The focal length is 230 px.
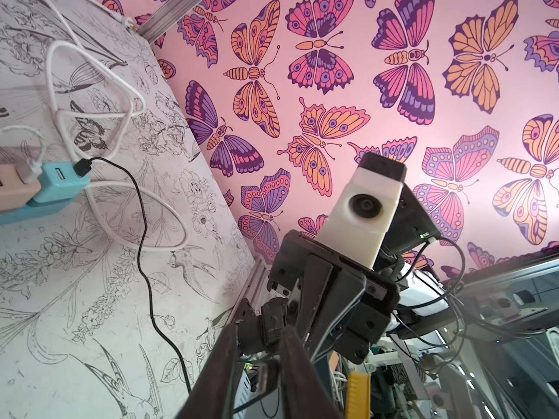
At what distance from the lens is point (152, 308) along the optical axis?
34.1 cm

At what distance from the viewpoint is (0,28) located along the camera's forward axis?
11.07 inches

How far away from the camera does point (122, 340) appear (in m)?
0.28

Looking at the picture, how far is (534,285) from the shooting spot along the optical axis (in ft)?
2.13

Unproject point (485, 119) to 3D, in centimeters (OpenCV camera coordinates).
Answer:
(46.5, -19.3, 57.4)

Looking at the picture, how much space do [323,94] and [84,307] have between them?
63.6 cm

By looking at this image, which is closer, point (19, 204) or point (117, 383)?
point (19, 204)

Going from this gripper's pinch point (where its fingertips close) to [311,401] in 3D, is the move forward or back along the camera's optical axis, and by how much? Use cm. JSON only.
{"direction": "back", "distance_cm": 3.3}

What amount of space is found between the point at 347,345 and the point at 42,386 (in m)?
0.28

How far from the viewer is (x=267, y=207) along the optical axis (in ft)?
2.42

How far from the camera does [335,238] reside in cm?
20.2

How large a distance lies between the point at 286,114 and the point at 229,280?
442mm

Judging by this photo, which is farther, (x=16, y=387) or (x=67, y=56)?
(x=67, y=56)

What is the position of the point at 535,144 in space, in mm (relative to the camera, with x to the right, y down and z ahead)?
(564, -135, 570)

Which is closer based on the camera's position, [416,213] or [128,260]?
[416,213]

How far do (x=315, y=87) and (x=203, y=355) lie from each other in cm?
62.5

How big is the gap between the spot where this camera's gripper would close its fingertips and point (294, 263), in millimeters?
114

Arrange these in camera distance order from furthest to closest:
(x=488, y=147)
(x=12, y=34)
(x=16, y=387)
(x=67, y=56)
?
(x=488, y=147), (x=67, y=56), (x=12, y=34), (x=16, y=387)

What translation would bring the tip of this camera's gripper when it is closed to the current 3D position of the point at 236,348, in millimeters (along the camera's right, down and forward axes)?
(-8, -3, -13)

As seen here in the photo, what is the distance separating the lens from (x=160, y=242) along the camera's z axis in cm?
40.5

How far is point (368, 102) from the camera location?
24.06 inches

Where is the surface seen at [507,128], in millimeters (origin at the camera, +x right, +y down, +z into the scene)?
(509, -171, 571)

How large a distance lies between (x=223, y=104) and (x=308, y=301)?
2.149ft

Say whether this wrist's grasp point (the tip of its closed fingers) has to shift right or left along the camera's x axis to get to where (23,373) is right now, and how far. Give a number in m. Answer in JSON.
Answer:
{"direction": "left", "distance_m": 0.222}

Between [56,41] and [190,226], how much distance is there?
362mm

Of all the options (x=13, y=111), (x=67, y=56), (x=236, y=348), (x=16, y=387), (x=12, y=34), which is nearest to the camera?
(x=236, y=348)

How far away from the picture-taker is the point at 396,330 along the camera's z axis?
0.48 m
